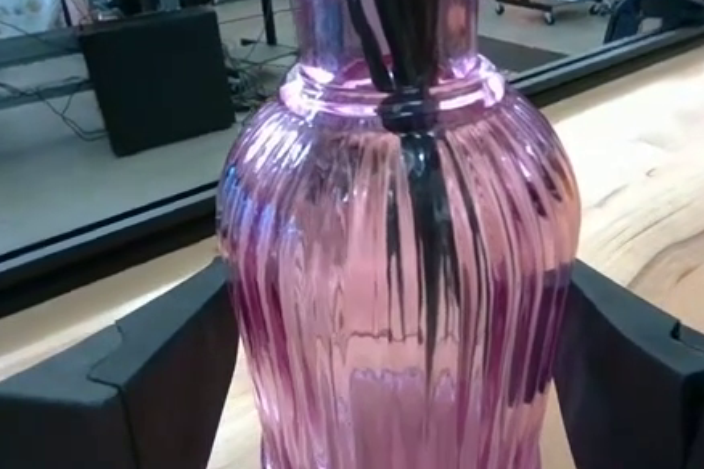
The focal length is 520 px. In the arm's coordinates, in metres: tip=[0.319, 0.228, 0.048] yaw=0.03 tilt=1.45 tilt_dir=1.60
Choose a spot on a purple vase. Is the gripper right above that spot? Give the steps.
Purple vase: pixel (401, 211)
Spot straight below the gripper: (381, 462)
Error right in the picture ≈ 0.000 m
Error up in the picture ≈ -0.028 m, ignoring height (the point only appears above the landing spot because of the viewpoint)
Picture right, in the arm's axes = (cos(yaw), sin(yaw)) = (cos(0.03), sin(0.03)) = (1.000, 0.030)
Picture up, in the arm's axes = (-sin(yaw), cos(yaw)) = (-0.030, 1.000)
Move = error right × picture right + error up × picture up = 0.000 × (1.000, 0.030) + (-0.028) × (-0.030, 1.000) = (0.001, -0.028) m
Target = tip + move = (0.319, 0.228) + (0.001, -0.028) = (0.320, 0.200) m
Length of the move = √(0.001² + (-0.028)²) = 0.028 m
Lined up (within 0.02 m)? 0.028 ≥ 0.02, so no
